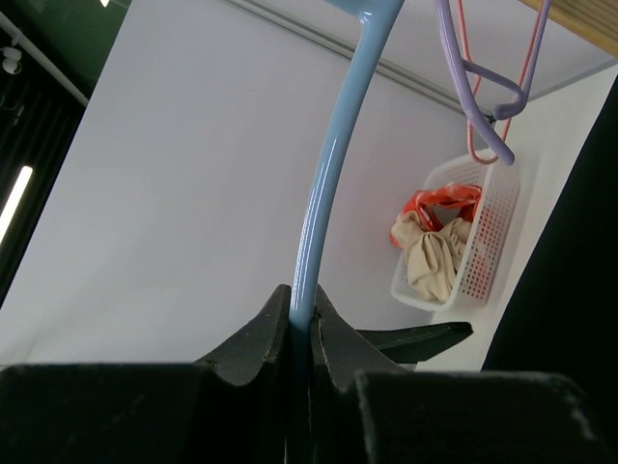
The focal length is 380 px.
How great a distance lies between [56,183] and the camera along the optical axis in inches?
32.67

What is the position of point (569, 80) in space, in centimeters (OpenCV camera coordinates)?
(53.6, -31.8, 76.9)

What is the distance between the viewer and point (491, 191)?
73.5 cm

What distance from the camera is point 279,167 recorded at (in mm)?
925

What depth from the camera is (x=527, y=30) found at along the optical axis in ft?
2.295

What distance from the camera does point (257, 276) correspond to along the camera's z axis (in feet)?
3.013

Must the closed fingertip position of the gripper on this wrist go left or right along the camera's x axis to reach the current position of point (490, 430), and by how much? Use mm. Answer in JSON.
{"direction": "right", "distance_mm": 18}

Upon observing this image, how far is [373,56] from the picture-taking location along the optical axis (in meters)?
0.098

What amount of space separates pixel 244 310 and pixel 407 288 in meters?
0.398

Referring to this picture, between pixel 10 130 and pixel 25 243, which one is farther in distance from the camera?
pixel 25 243

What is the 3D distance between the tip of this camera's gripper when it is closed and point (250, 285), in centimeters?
78.5

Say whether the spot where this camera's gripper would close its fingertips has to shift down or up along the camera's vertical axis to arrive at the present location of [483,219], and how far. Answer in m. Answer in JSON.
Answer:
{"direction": "up", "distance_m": 0.050}

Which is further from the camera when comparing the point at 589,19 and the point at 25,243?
the point at 25,243

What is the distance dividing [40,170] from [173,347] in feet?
8.561

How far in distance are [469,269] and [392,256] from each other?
0.283 metres

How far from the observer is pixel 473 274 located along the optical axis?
2.407 feet

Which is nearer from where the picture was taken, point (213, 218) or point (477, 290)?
point (477, 290)

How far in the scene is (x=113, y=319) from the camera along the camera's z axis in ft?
2.812

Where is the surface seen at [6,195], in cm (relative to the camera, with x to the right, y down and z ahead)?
(-207.1, -27.0, 255.9)

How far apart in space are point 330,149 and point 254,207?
2.717 ft

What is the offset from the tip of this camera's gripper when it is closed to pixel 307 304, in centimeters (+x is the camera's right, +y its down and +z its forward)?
(0.3, -0.1, -4.4)

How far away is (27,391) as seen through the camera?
3.2cm

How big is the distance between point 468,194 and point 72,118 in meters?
3.140

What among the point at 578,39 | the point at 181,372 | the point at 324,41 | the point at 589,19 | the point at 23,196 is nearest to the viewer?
the point at 181,372

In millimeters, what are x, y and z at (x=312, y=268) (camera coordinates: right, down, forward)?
(1, 9, 103)

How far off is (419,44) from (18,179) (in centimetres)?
287.0

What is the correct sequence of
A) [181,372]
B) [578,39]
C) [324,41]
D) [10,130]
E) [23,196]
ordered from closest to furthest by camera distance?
[181,372]
[578,39]
[324,41]
[10,130]
[23,196]
